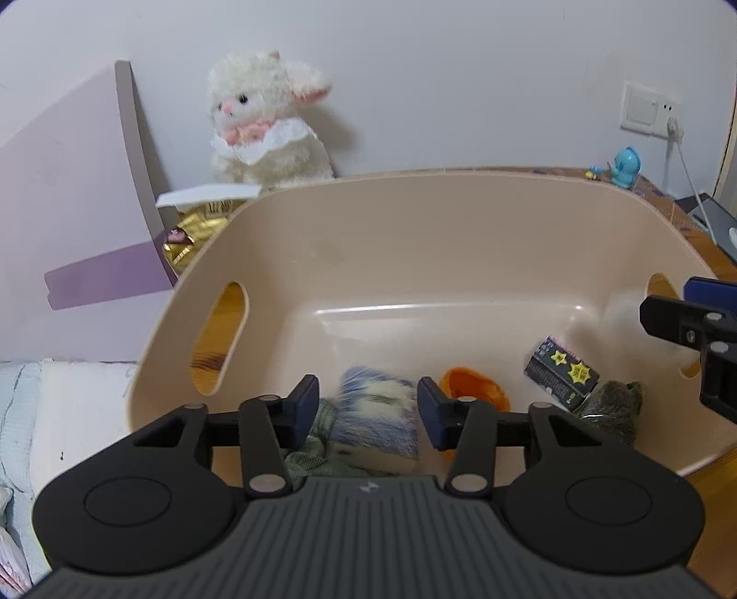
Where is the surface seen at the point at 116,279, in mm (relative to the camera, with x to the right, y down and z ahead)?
(-446, -37, 486)

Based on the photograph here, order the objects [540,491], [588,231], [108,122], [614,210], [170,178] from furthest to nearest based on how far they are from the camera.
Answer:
[170,178] → [108,122] → [588,231] → [614,210] → [540,491]

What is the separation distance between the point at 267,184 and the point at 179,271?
0.143 m

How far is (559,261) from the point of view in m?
0.253

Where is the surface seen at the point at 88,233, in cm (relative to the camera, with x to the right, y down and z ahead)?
(-48.2, -11.5, 43.3)

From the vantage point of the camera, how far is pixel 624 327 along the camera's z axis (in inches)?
8.52

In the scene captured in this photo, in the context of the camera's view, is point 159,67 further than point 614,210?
Yes

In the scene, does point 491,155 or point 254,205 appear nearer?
point 254,205

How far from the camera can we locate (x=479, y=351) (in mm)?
255

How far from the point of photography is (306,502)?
55 millimetres

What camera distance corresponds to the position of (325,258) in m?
0.271

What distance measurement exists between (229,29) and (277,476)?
52.4 cm

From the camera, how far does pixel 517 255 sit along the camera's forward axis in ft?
0.839

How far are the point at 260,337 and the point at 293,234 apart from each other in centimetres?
8.2

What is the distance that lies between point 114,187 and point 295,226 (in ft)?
1.270

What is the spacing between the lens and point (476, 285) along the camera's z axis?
0.280m

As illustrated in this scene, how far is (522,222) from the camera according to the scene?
23.7 cm

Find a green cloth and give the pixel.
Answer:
(318, 452)
